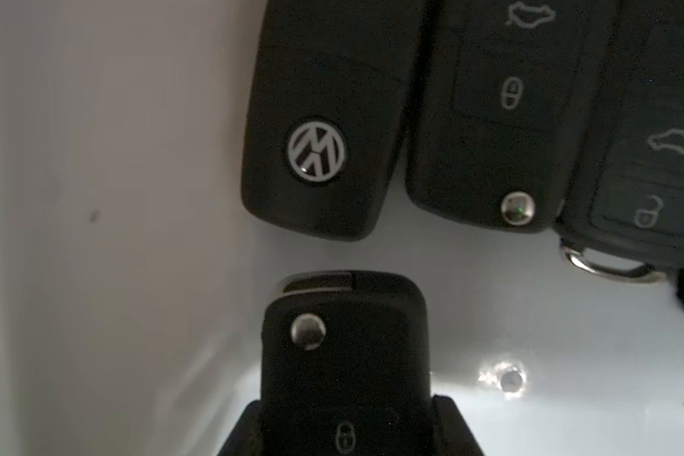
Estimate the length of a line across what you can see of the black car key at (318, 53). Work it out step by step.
True span ≈ 3.2 cm
Opposite edges: (259, 41), (413, 74)
Span in pixels = √((413 − 259)² + (74 − 41)²) = 157 px
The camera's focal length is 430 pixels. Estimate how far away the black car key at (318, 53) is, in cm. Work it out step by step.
Distance from the camera = focal length × true span / span in pixels = 430 × 3.2 / 157 = 8.8 cm
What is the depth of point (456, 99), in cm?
8.4
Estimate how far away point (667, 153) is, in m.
0.08
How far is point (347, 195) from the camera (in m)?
0.09
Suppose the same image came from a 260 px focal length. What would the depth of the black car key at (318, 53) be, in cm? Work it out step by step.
Distance from the camera = focal length × true span / span in pixels = 260 × 3.2 / 157 = 5.3 cm
